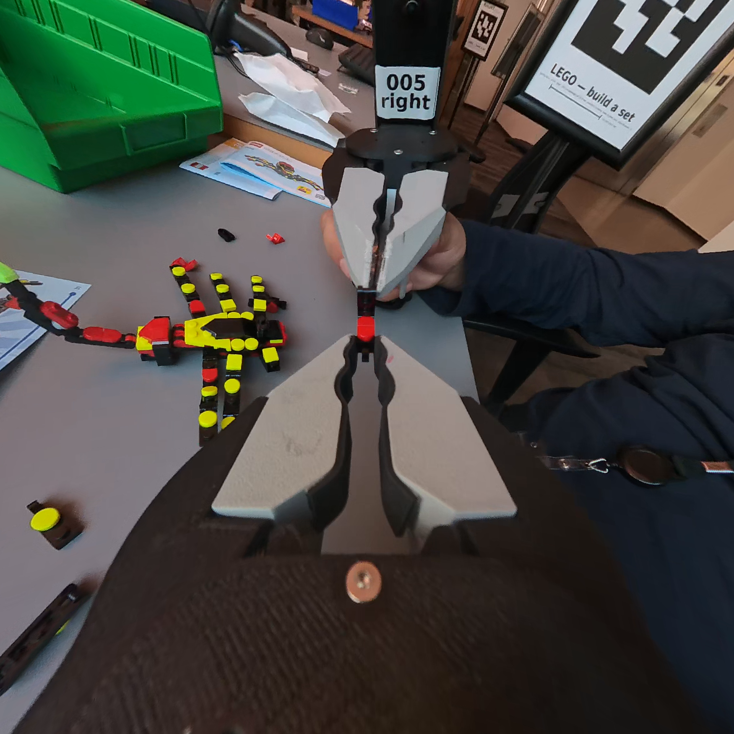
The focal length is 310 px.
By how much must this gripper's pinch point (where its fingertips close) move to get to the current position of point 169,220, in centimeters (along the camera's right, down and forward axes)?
(-17.8, -11.8, 12.6)

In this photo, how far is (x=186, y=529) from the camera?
0.061 meters

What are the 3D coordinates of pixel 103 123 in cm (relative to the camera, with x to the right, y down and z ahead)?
(-21.2, -19.6, 24.7)

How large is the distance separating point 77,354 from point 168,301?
0.209 feet

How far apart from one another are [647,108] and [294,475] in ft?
2.550

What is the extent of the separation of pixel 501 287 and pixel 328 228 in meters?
0.200

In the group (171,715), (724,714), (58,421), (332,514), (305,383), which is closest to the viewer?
(171,715)

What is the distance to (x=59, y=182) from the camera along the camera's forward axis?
25.0cm

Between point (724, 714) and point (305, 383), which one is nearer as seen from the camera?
point (305, 383)

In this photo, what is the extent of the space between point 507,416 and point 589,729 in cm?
35.6

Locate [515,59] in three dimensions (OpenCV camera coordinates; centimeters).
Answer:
(91.1, -188.0, 188.4)

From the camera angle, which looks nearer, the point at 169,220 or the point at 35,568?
the point at 35,568

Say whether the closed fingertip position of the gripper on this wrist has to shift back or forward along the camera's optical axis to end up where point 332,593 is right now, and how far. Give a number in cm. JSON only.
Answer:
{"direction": "back", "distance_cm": 10.4}

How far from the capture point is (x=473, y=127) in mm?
4590

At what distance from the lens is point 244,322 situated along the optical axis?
0.651 feet

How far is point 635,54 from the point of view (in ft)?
1.526

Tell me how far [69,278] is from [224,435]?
221mm

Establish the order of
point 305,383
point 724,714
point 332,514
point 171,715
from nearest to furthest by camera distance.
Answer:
point 171,715, point 332,514, point 305,383, point 724,714

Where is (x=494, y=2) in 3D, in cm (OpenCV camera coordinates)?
(98.0, -281.2, 237.3)

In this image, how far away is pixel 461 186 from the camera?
0.174m

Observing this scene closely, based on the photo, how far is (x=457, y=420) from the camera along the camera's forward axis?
0.087 m

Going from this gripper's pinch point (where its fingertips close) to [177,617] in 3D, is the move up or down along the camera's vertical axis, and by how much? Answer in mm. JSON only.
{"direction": "down", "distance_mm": 52}

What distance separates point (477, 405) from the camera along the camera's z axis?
0.092 metres

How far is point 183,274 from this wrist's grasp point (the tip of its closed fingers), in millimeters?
157

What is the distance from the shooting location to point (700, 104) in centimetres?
423.3

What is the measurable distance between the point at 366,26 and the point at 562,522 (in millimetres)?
3176

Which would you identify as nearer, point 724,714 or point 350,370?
point 350,370
